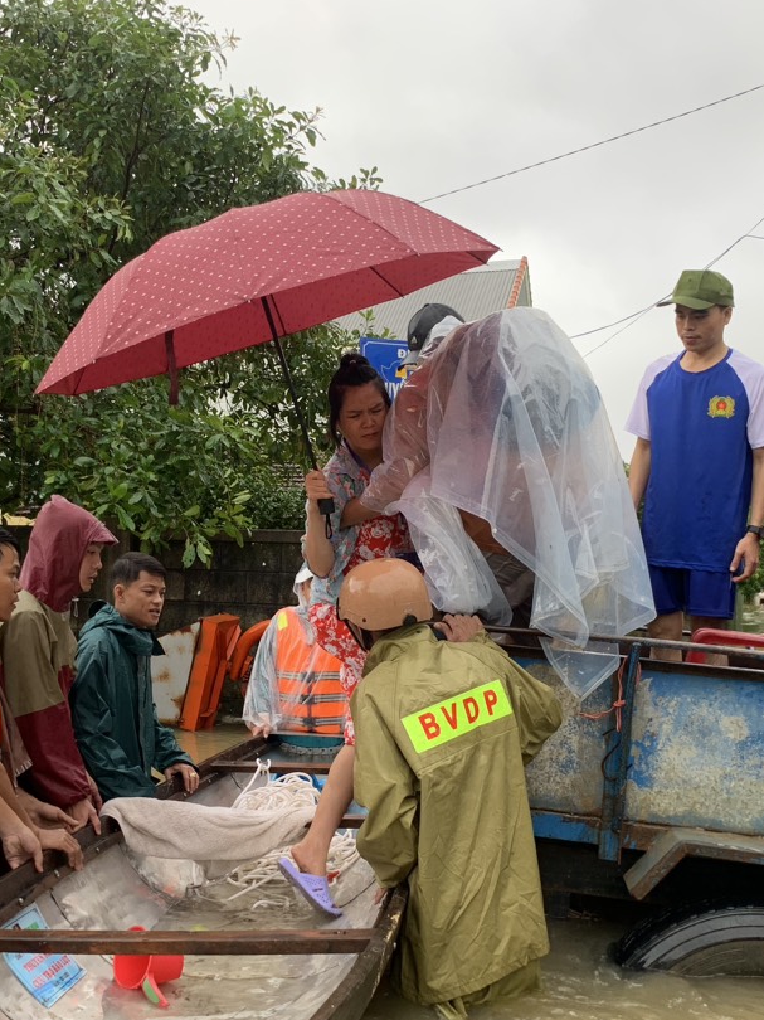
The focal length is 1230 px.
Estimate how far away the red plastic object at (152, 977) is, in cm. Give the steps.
Opposite edges: (112, 974), (182, 974)
True span ≈ 20.4 cm
Apparent span = 182 − 112 = 70 px
Distance = focal length × true span ÷ apparent span = 1230 × 20.4 ÷ 70 = 358.5 cm
